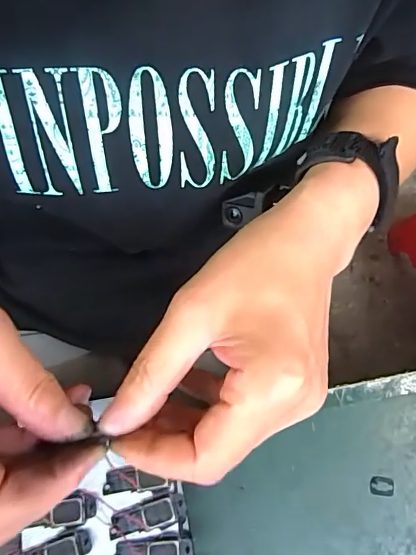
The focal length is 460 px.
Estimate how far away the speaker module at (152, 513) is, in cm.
24.2
